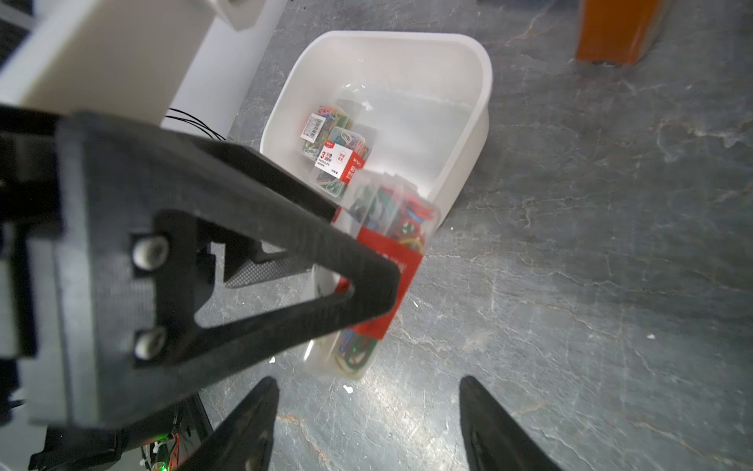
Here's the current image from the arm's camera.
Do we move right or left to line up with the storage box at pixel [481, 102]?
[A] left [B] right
B
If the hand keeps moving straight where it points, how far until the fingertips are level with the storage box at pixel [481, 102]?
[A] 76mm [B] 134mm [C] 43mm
B
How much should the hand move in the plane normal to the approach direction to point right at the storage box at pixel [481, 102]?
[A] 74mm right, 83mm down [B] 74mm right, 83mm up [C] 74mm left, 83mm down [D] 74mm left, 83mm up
B
